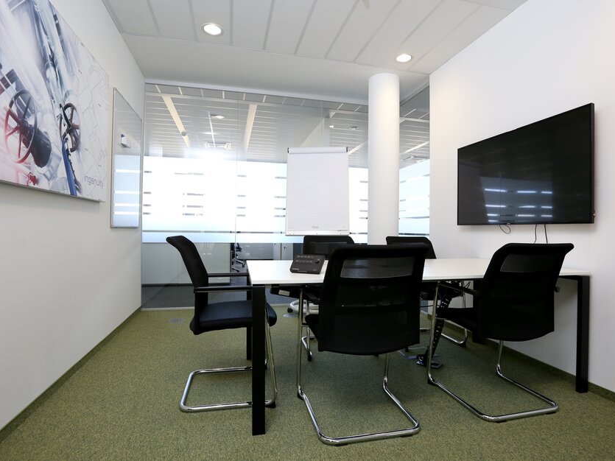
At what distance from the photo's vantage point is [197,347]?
2871mm

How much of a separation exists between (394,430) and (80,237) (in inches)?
99.3

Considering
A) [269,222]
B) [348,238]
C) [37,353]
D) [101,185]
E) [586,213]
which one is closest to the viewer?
[37,353]

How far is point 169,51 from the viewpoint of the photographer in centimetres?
353

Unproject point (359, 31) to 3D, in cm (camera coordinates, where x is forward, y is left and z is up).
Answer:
(321, -52, 203)

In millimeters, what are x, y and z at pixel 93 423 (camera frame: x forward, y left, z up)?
(1705, 1188, -1073)

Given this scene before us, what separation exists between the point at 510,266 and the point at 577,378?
1.09 m

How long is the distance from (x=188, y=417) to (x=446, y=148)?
3659mm

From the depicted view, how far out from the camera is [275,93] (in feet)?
14.8

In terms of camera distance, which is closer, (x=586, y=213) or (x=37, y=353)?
(x=37, y=353)

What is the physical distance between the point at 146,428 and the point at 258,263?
4.25ft

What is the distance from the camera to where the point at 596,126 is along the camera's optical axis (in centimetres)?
224

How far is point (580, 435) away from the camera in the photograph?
5.68 ft

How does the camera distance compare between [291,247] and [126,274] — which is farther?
[291,247]

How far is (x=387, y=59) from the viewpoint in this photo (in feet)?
12.2

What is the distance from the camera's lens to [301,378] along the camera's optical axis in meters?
2.32

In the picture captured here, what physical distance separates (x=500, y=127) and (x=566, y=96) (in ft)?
1.95

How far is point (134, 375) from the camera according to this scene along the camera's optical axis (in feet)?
7.47

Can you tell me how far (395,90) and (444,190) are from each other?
1.47 m

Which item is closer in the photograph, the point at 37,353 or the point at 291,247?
the point at 37,353

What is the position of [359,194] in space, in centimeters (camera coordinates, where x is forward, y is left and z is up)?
(488, -79, 55)

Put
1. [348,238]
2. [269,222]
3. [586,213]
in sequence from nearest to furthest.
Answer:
[586,213], [348,238], [269,222]

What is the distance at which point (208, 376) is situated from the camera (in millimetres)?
2297
